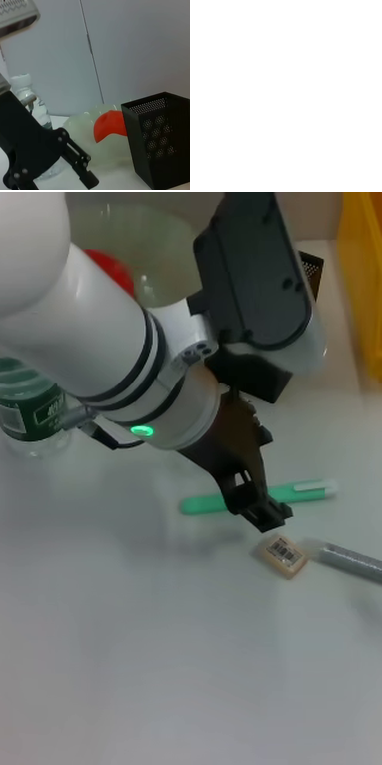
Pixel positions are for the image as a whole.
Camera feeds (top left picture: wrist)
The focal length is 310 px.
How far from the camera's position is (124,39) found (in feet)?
2.14

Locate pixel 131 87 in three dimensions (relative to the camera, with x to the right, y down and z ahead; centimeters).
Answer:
(8.0, -1.7, 67.7)

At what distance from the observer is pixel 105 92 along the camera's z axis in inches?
29.06

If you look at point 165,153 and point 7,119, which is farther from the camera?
point 165,153

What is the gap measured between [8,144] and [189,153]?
233 mm

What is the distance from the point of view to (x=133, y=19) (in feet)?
2.04

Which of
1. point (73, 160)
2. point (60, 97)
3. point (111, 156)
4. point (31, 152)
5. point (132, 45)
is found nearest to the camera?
point (31, 152)

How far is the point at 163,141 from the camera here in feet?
1.30

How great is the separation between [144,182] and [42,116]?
0.626 ft

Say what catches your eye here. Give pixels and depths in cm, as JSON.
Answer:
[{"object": "black pen holder", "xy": [163, 141], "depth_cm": 39.8}]

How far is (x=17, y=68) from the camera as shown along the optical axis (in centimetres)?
96.8

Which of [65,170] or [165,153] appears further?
[65,170]

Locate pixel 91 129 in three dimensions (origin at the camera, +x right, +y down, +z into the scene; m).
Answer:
(-0.008, 0.070, 0.626)

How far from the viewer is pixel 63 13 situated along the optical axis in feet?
2.48

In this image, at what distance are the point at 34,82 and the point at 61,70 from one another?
14.2 cm

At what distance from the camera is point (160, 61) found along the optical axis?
0.61 meters

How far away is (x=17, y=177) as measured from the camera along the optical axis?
0.994 ft

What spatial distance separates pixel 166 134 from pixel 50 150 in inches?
6.15
